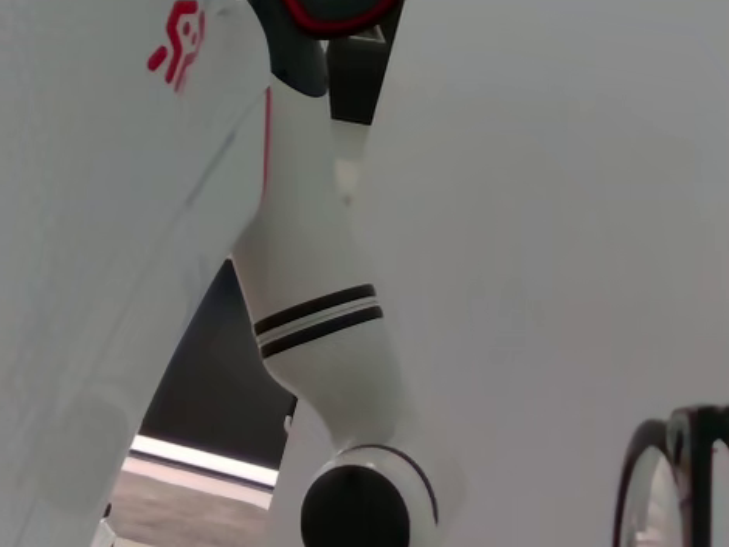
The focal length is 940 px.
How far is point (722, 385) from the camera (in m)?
0.714
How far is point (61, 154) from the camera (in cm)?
24.9
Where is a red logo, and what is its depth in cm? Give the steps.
Location: (185, 27)
Endpoints: (164, 76), (197, 4)
Size in pixels = √((197 - 164)² + (76 - 4)²) = 79 px
True size ≈ 2.5 cm
Distance = focal length · true size / size in pixels = 940 · 2.5 / 79 = 29.7 cm
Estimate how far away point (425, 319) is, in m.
0.752
